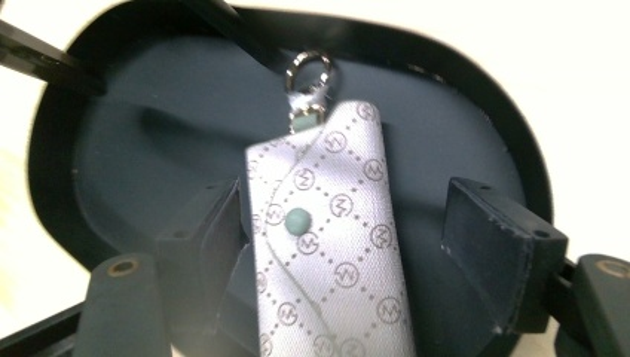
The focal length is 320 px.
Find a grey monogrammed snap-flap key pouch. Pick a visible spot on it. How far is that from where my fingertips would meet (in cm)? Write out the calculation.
Where the fingertips would meet: at (340, 197), depth: about 11.2 cm
Grey monogrammed snap-flap key pouch: at (333, 305), depth: about 11.4 cm
Ahead = object depth - fingertip depth = 11.4 - 11.2 = 0.2 cm
Right of the fingertips: about -0.2 cm
Down from the fingertips: about 3.8 cm
Distance = sqrt(ahead^2 + right^2 + down^2) = sqrt(0.2^2 + (-0.2)^2 + 3.8^2) = 3.8 cm
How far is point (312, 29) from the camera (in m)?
0.15
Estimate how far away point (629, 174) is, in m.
0.11
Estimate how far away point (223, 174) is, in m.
0.18
